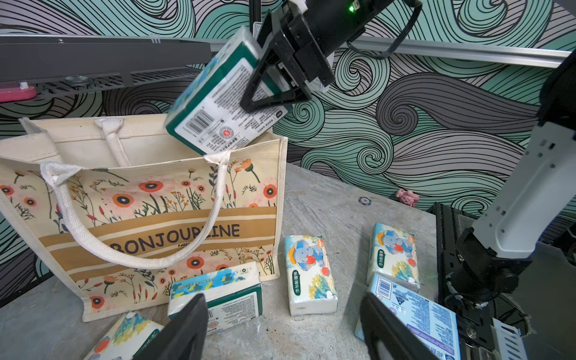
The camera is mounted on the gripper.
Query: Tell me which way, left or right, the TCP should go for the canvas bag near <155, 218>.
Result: Left.
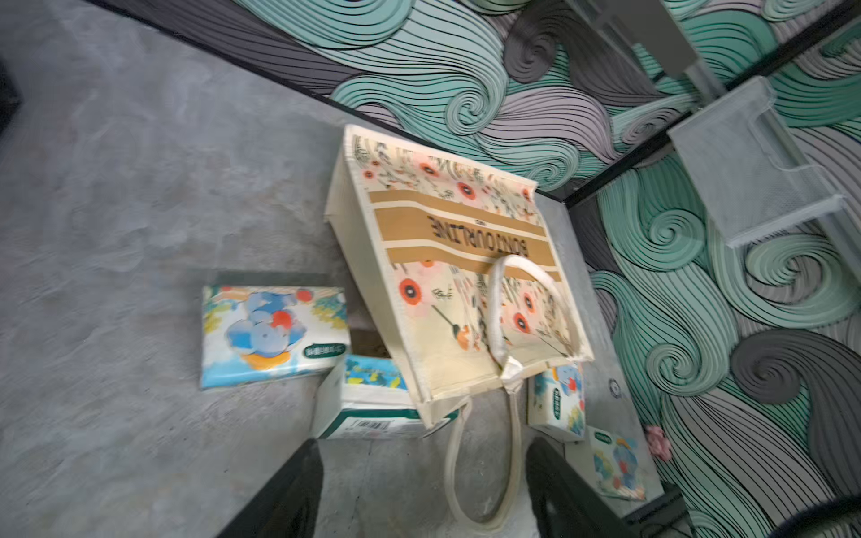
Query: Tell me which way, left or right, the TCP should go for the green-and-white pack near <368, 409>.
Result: Left.
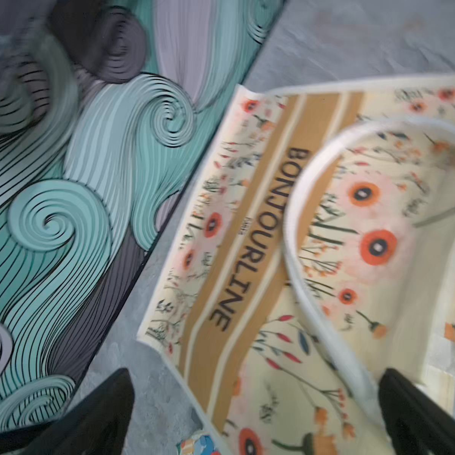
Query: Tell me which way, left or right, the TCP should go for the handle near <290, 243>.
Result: Right.
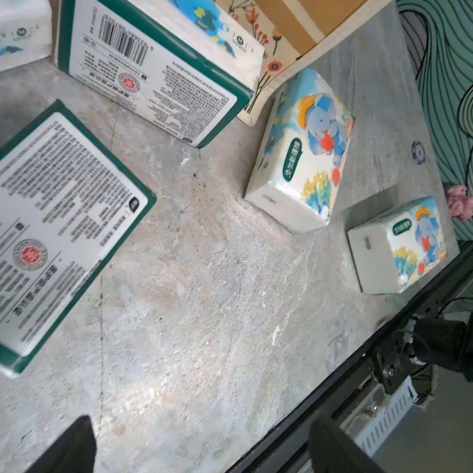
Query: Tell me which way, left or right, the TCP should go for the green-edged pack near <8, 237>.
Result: Left.
